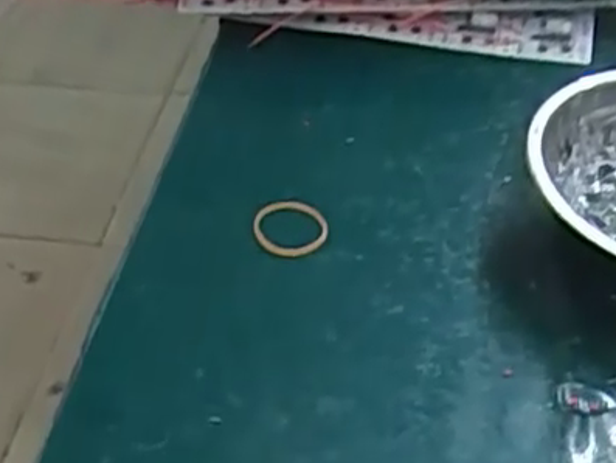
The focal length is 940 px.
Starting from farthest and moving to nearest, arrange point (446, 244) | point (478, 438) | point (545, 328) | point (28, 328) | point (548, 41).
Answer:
point (28, 328), point (548, 41), point (446, 244), point (545, 328), point (478, 438)

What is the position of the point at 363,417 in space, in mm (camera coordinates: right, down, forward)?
(20, 65, 326)

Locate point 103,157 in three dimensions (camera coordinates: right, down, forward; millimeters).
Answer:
(-317, -114, 1484)

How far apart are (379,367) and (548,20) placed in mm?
236

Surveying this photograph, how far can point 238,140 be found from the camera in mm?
441

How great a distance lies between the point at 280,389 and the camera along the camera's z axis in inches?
13.14

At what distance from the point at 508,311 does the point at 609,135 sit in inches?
3.80

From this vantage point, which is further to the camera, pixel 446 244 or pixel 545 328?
pixel 446 244

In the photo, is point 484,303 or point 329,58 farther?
point 329,58

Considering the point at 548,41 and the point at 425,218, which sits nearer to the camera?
the point at 425,218

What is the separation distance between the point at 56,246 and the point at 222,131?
3.400ft

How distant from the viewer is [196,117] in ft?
1.52

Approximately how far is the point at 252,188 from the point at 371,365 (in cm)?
10.7

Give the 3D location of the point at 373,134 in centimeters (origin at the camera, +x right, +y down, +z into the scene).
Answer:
(3.0, -4.5, 43.7)

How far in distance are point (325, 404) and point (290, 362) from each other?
0.072 feet

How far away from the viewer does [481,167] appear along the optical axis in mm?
418

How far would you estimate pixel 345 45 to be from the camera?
497 mm

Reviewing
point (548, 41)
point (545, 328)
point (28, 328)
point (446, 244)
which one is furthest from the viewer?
point (28, 328)

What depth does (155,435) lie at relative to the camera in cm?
32.1

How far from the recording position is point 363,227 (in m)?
0.39

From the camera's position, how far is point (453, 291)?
0.37 metres

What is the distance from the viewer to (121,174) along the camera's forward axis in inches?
57.25

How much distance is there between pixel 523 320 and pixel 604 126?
0.10 m
